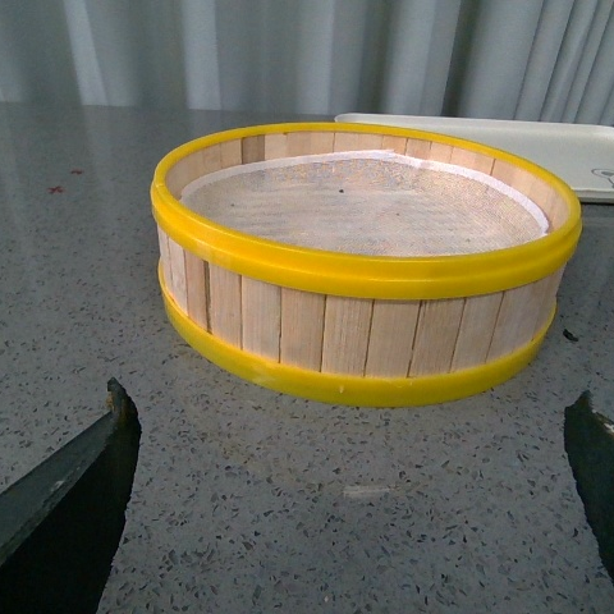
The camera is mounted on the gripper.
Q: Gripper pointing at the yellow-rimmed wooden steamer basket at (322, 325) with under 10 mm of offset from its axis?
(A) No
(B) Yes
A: A
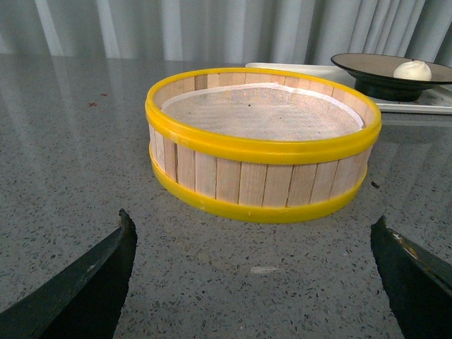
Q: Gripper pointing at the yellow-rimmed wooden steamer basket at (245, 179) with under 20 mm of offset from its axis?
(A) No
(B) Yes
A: A
